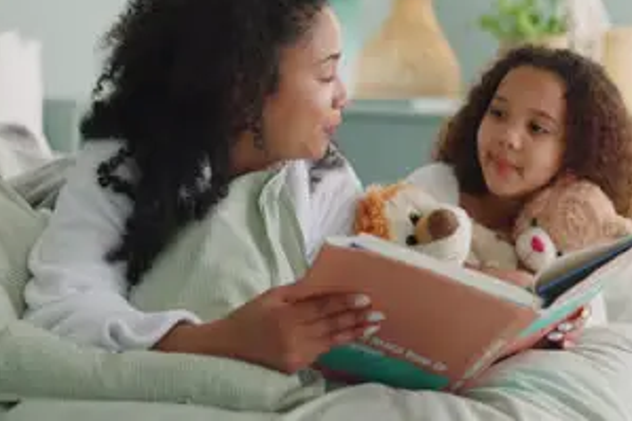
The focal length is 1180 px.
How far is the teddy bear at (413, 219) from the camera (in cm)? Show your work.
Edges: (358, 202), (471, 237)
True span: about 13.9 cm
Span in pixels = sqrt((471 - 358)^2 + (237 - 202)^2) = 118 px
Distance from the camera = focal length * true span / span in pixels = 1180 * 13.9 / 118 = 139.0 cm
